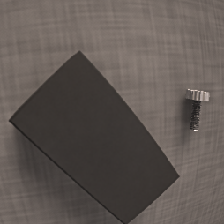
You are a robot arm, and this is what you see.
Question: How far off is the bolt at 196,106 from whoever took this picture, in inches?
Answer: 6.1 inches.

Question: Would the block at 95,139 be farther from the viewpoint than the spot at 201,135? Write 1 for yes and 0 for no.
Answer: 0

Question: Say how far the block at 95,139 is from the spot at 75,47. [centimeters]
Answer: 6.2 centimeters.

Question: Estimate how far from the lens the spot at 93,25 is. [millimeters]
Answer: 132 millimeters.

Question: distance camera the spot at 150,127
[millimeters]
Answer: 157 millimeters.

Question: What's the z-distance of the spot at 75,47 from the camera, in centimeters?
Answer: 13.0 centimeters.

